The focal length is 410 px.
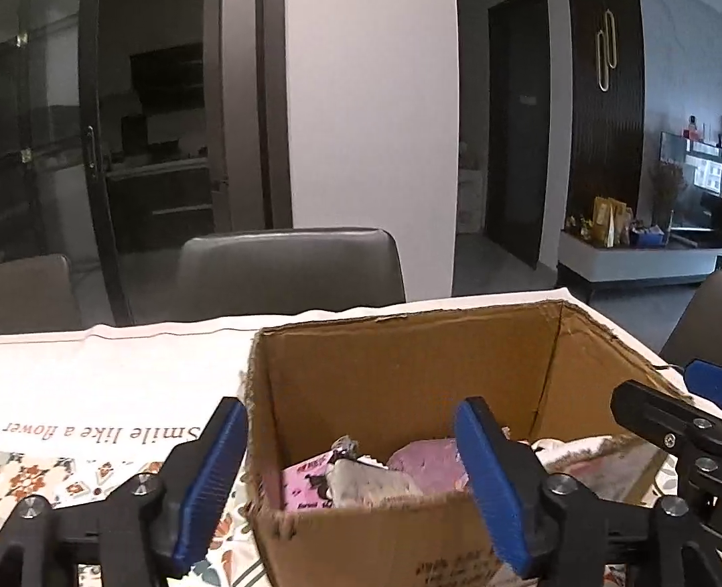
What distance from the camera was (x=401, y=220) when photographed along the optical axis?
4.698ft

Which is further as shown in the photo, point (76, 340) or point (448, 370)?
point (76, 340)

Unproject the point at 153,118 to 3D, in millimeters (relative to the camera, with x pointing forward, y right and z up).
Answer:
(2621, -1551, 1326)

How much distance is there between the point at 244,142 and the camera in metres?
1.370

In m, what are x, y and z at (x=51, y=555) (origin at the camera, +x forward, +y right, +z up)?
(0.051, -0.061, -0.051)

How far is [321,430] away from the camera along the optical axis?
11.59 inches

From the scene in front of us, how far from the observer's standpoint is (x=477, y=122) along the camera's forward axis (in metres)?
3.370

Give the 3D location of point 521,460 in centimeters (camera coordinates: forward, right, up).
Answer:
(8.7, 3.8, -4.0)

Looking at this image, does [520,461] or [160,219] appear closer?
[520,461]

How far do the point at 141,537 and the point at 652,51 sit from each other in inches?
130.53

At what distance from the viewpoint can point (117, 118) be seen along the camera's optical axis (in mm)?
2555

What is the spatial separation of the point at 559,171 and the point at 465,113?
1419 mm

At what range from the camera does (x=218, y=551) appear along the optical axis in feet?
0.818

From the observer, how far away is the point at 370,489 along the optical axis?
21.5 centimetres

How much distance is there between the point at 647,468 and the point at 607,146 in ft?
8.835

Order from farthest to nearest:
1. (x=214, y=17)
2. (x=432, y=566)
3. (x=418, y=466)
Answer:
(x=214, y=17) > (x=418, y=466) > (x=432, y=566)

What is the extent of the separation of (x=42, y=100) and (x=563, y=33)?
2.791m

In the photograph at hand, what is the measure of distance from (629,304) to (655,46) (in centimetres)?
186.5

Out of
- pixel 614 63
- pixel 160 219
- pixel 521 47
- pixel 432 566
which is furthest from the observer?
pixel 160 219

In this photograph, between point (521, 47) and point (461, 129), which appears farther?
point (461, 129)

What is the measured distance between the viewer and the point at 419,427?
309 mm

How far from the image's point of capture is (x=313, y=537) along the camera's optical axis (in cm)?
13.5

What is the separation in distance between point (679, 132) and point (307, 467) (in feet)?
11.064
